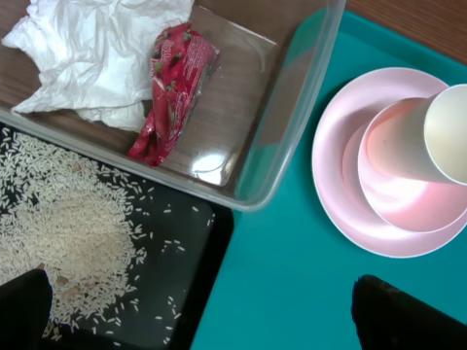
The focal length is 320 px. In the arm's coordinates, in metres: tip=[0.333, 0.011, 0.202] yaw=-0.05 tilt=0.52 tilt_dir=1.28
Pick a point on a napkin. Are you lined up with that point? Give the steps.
Napkin: pixel (100, 49)
Going straight down, the gripper lands at: (172, 220)
Error right in the image ≈ -0.063 m
Error up in the image ≈ 0.145 m
Image right, in the arm's axes = (cos(yaw), sin(yaw)) = (cos(-0.05), sin(-0.05)) = (0.999, -0.050)
Image up, in the arm's axes = (-sin(yaw), cos(yaw)) = (0.050, 0.999)
Move = error right · image right + error up · image up = -0.063 · (0.999, -0.050) + 0.145 · (0.050, 0.999) = (-0.056, 0.148) m
Target = tip + move = (0.333, 0.011) + (-0.056, 0.148) = (0.277, 0.159) m
Length of the move = √((-0.056)² + 0.148²) = 0.158 m
Lined up (within 0.02 m)? 0.158 ≥ 0.02, so no
